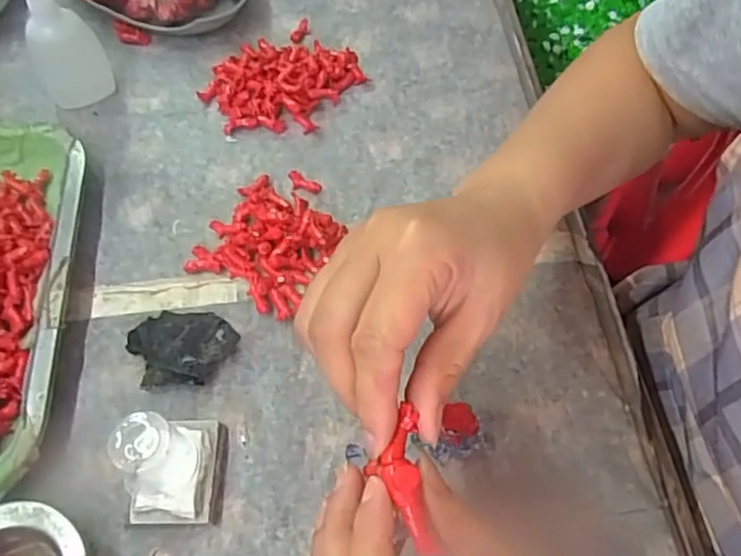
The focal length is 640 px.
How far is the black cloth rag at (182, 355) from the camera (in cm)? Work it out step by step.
Edges: (125, 345), (238, 345)
Physical span ≈ 6.2 cm
Span in pixels = 238 - 125 = 113 px
Depth = focal length * physical span / span in pixels = 640 * 6.2 / 113 = 35.1 cm
